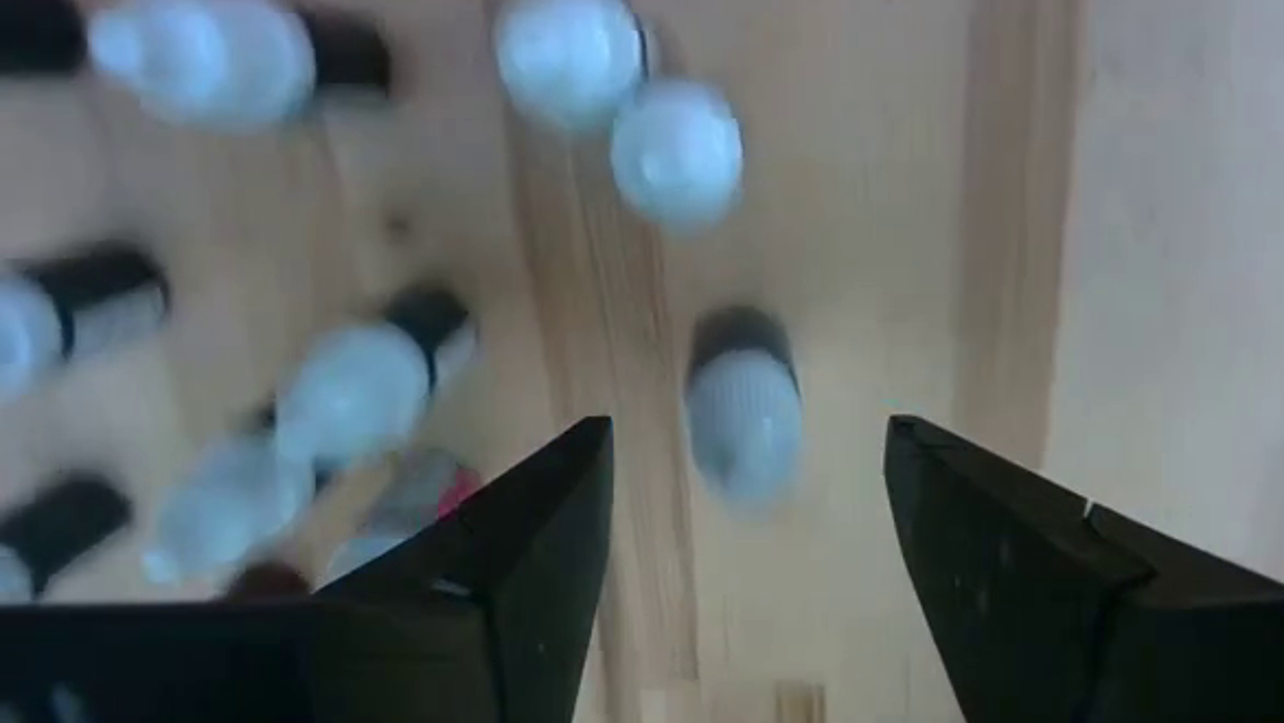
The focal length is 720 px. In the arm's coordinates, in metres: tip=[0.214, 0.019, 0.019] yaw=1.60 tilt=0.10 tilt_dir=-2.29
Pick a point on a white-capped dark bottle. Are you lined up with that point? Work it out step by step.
White-capped dark bottle: at (84, 301)
Where the gripper would land: (766, 455)
Offset right in the picture ≈ -0.117 m
Offset up in the picture ≈ 0.018 m
Picture right, in the arm's axes = (cos(yaw), sin(yaw)) = (cos(1.60), sin(1.60)) = (-0.029, 1.000)
Picture up, in the arm's axes = (-sin(yaw), cos(yaw)) = (-1.000, -0.029)
Move = offset right · picture right + offset up · picture up = -0.117 · (-0.029, 1.000) + 0.018 · (-1.000, -0.029) = (-0.015, -0.118) m
Goal = tip + move = (0.214, 0.019) + (-0.015, -0.118) = (0.199, -0.099) m
Distance to move = √((-0.015)² + (-0.118)²) = 0.119 m
Lined up (within 0.02 m)? 0.119 ≥ 0.02, so no
